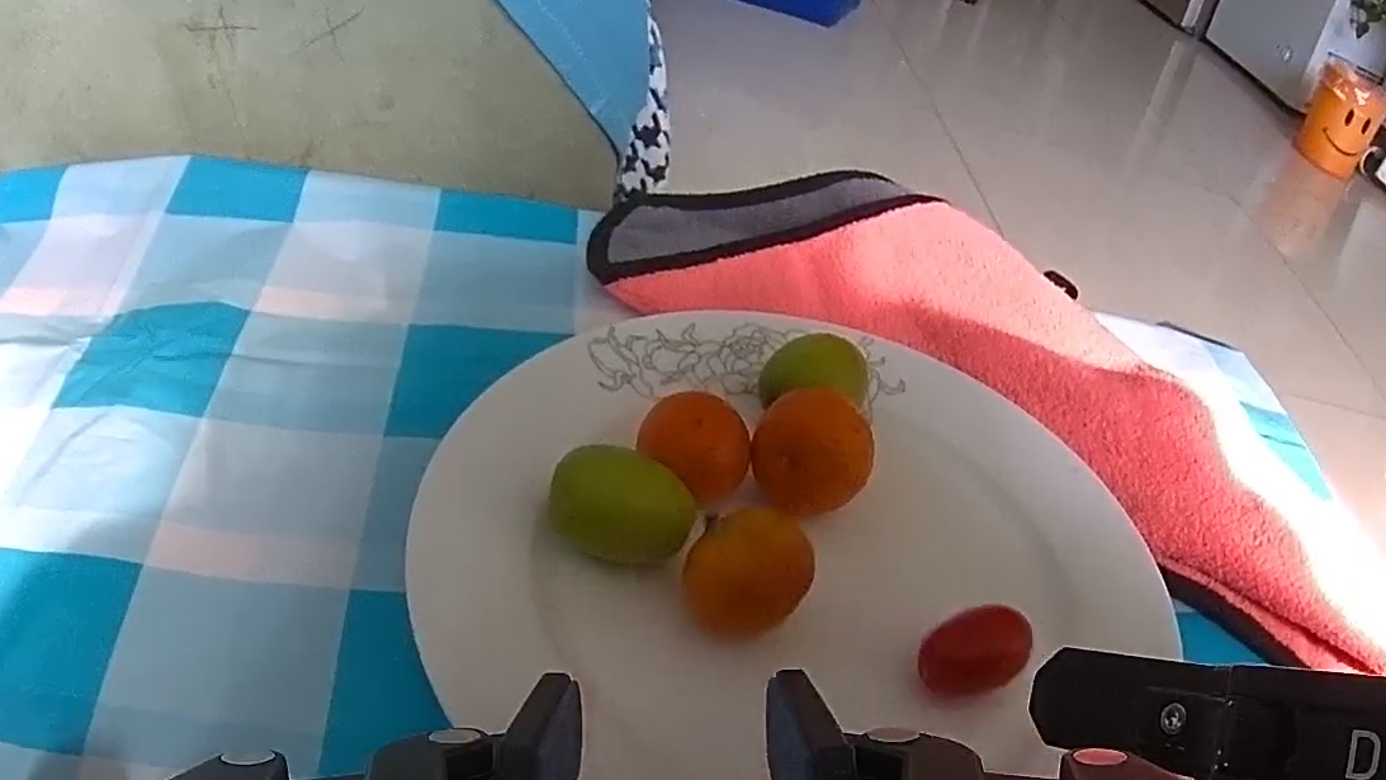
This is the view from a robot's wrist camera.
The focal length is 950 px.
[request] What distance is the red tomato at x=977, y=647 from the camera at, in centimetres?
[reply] 21.5cm
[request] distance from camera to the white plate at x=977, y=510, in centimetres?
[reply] 27.3cm
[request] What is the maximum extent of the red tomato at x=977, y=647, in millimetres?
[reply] 29mm
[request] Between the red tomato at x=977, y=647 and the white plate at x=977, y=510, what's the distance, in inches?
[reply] 2.7in
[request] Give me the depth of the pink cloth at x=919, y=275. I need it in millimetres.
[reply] 334mm
